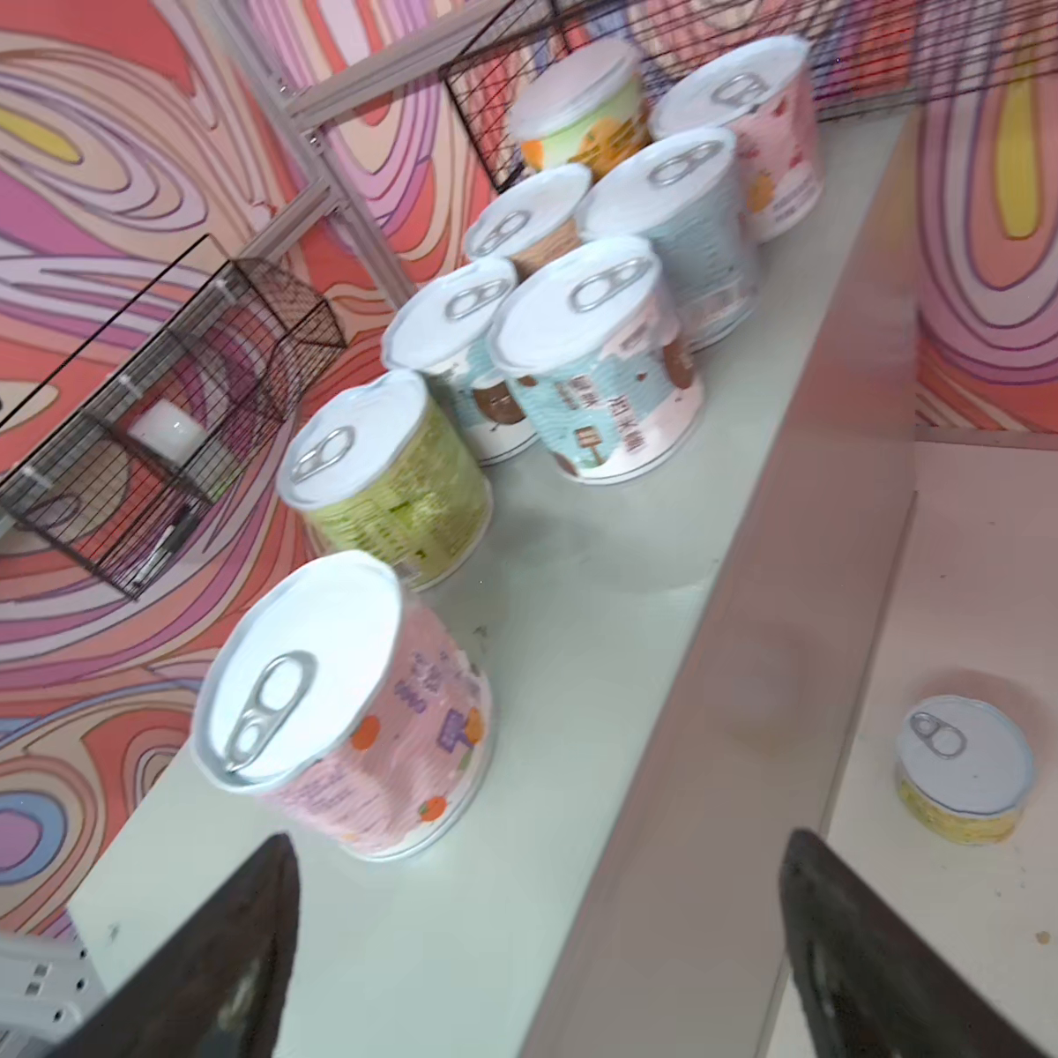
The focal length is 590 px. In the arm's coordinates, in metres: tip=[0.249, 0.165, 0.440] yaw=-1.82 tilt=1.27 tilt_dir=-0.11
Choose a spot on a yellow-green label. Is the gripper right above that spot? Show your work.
Yellow-green label: at (413, 519)
Going straight down, the gripper lands: below the image
Gap right in the image ≈ -0.073 m
Gap up in the image ≈ 0.148 m
Image right, in the arm's axes = (cos(yaw), sin(yaw)) = (cos(-1.82), sin(-1.82)) = (-0.247, -0.969)
Image up, in the arm's axes = (-sin(yaw), cos(yaw)) = (0.969, -0.247)
Move = gap right × image right + gap up × image up = -0.073 × (-0.247, -0.969) + 0.148 × (0.969, -0.247) = (0.161, 0.034) m
Goal = tip + move = (0.249, 0.165) + (0.161, 0.034) = (0.410, 0.199) m
Distance to move = √(0.161² + 0.034²) = 0.165 m
Lined up (within 0.02 m)? 0.165 ≥ 0.02, so no
